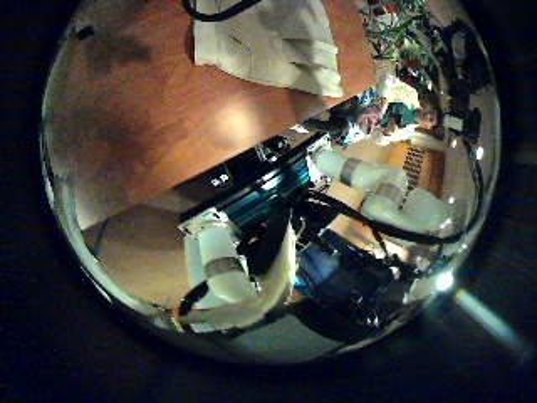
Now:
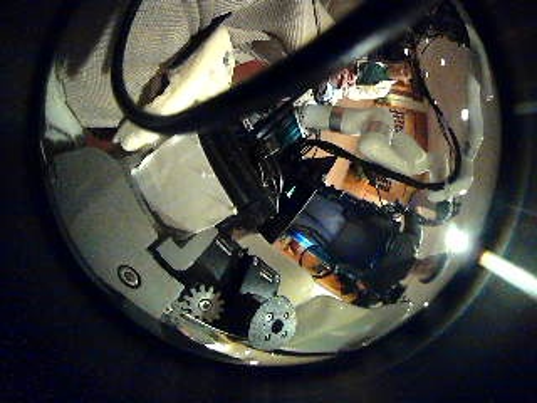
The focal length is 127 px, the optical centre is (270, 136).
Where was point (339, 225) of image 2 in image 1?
[333, 269]
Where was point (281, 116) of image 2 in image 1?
[292, 160]
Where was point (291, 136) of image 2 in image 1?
[299, 180]
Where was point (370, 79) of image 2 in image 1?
[393, 121]
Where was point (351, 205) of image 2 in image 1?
[349, 252]
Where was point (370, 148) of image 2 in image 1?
[374, 212]
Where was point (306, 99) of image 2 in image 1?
[321, 145]
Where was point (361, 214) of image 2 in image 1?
[358, 261]
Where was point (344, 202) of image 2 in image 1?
[343, 248]
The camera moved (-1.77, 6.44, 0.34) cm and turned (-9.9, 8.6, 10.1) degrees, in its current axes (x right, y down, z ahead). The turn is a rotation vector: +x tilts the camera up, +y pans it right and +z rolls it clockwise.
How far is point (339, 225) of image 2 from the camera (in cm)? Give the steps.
Same point in image 1: (333, 269)
Lens distortion: too large to triangulate
Depth ~ 54.8 cm
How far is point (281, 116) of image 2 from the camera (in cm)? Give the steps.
Same point in image 1: (292, 160)
Lens distortion: small
Without the rotation = (292, 160) rotated by (9.9, -8.6, -10.1) degrees = (274, 135)
Parallax in y = 135 - 116 = 19 px
Pixels from centre = 135 - 136 = -1 px
Depth = (focal length * move down - pixels from centre * move ahead) / parallax = (127 * 6.44 - (-1) * 0.34) / 19 = (817.88 - (-0.34)) / 19 = 818.22 / 19 = 43.1 cm
